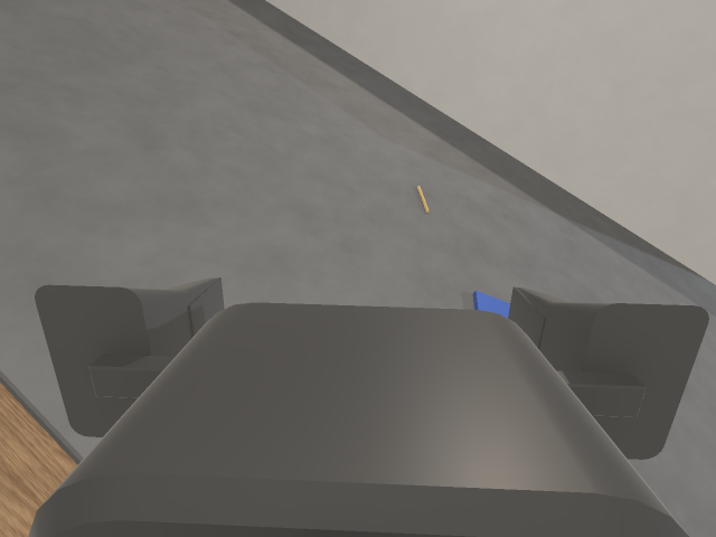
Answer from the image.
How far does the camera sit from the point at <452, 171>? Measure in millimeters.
around 732 millimeters
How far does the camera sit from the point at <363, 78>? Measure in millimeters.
around 913 millimeters
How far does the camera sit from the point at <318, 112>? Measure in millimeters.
around 695 millimeters
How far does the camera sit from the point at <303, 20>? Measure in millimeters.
around 1112 millimeters
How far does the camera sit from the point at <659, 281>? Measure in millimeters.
around 732 millimeters
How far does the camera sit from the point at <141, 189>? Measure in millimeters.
around 406 millimeters
